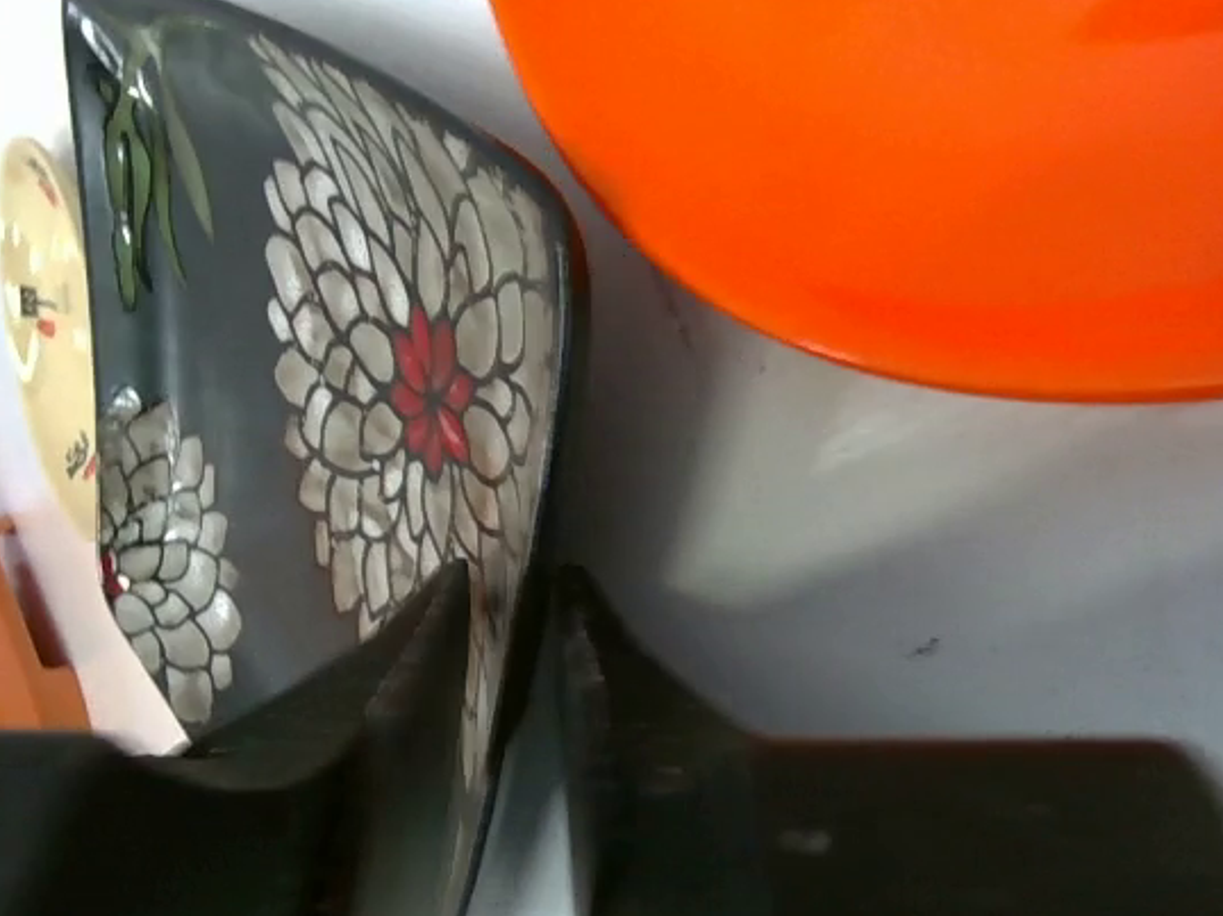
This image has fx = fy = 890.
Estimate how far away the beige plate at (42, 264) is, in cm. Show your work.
Real span ≈ 15.1 cm
Opposite edges: (27, 140), (71, 517)
Apparent span = √((71 - 27)² + (517 - 140)²) = 380 px
Distance = focal length · real span / apparent span = 890 · 15.1 / 380 = 35.4 cm
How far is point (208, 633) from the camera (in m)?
0.253
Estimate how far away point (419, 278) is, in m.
0.149
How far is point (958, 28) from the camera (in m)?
0.079
